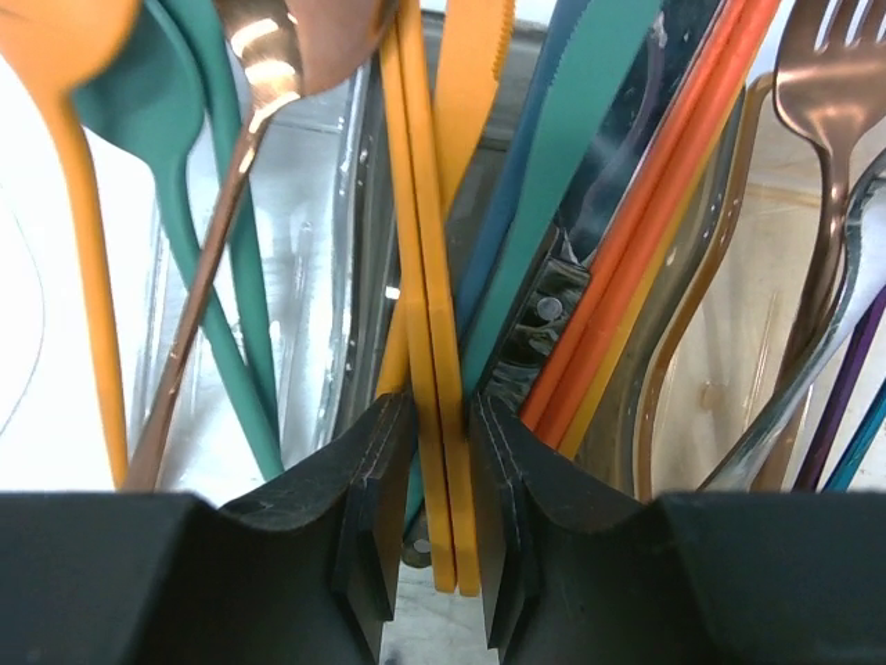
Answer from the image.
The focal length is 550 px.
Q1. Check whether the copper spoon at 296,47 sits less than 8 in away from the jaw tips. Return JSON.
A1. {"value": true}

